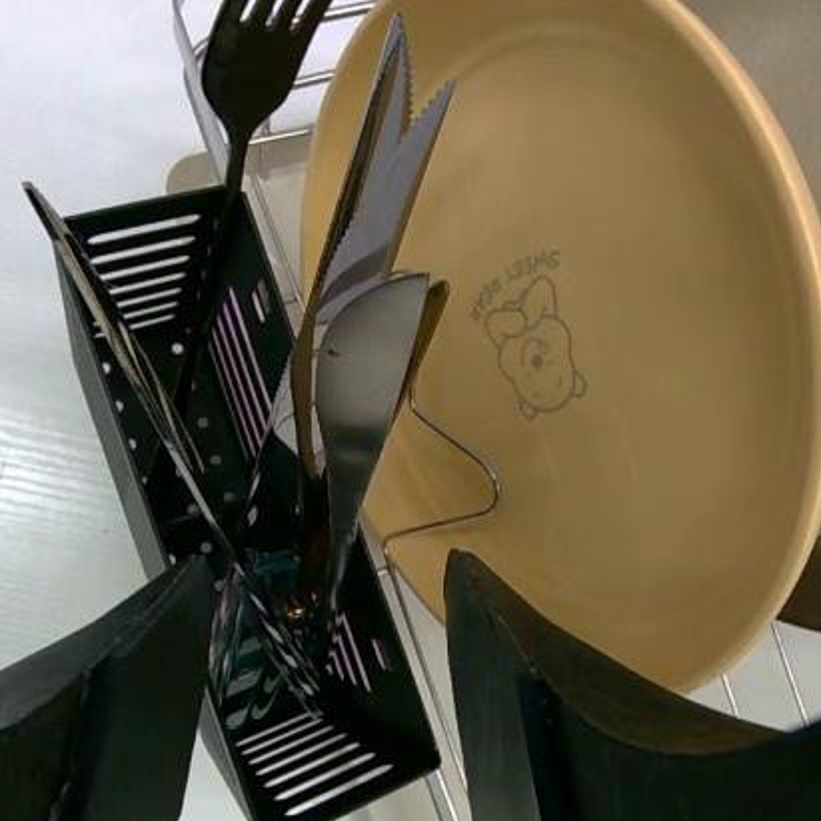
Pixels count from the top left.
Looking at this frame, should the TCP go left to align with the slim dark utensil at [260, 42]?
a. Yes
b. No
a. Yes
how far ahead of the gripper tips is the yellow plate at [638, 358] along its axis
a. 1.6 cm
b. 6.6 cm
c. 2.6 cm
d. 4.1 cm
b. 6.6 cm
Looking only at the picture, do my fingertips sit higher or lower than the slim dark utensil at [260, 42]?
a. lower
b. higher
a. lower
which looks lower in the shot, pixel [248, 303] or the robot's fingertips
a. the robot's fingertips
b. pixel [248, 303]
a. the robot's fingertips
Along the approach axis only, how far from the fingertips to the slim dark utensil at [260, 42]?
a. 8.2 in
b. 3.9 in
b. 3.9 in
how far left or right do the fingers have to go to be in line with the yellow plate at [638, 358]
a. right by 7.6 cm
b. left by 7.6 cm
a. right by 7.6 cm
